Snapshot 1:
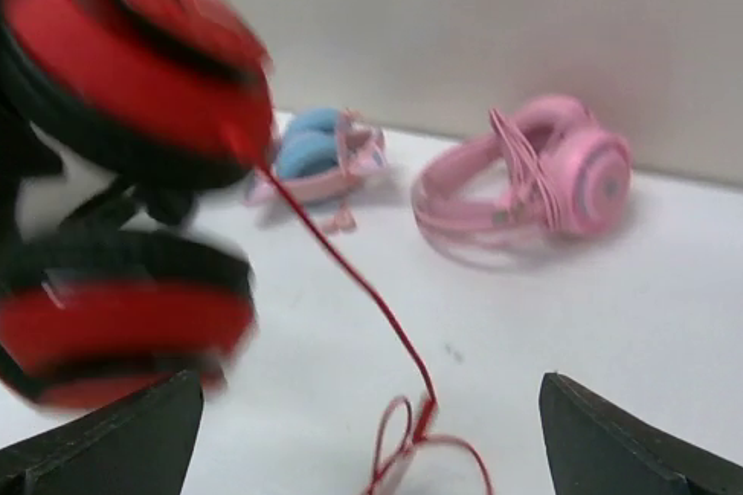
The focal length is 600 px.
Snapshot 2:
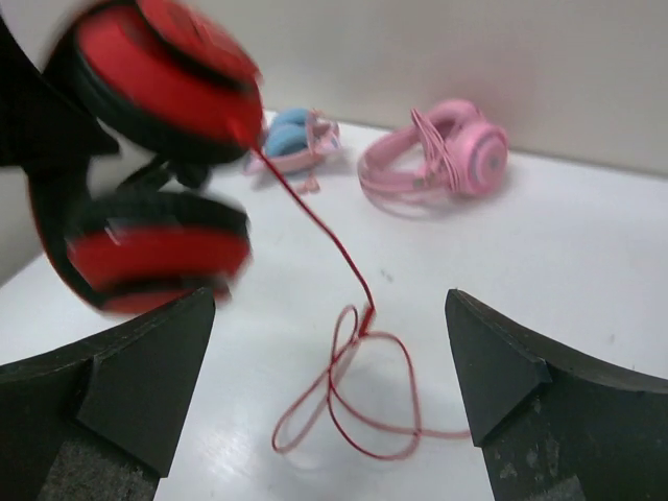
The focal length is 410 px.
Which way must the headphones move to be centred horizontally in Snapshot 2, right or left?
Left.
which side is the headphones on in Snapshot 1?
Right.
